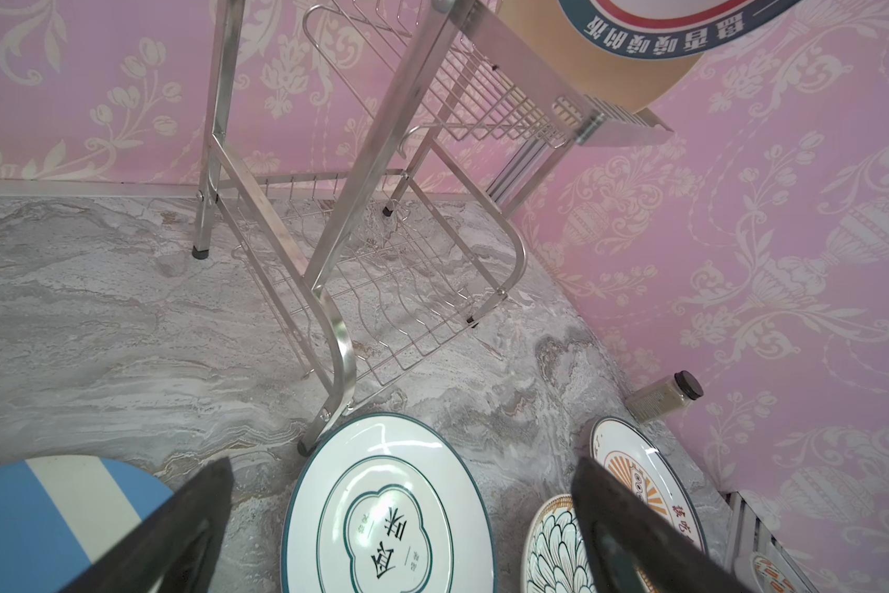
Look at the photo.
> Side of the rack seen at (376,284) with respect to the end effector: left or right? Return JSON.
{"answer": "left"}
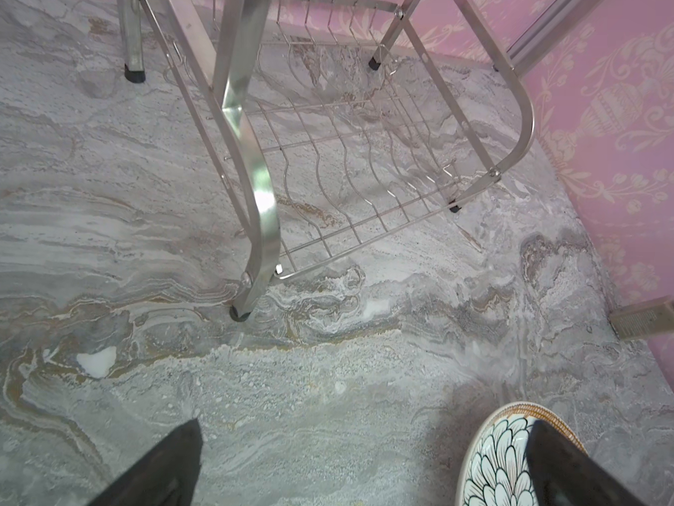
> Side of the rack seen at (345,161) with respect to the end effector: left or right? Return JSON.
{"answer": "left"}
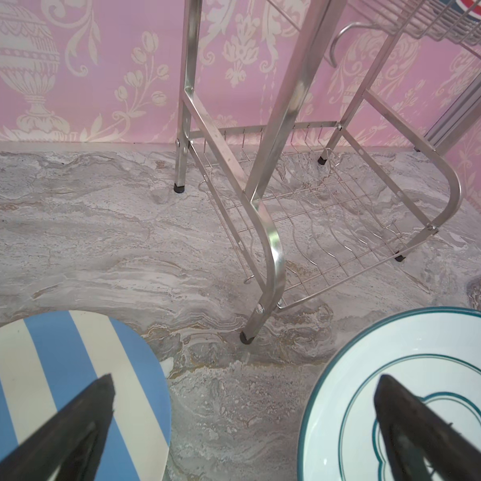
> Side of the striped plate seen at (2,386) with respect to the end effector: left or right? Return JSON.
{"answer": "left"}
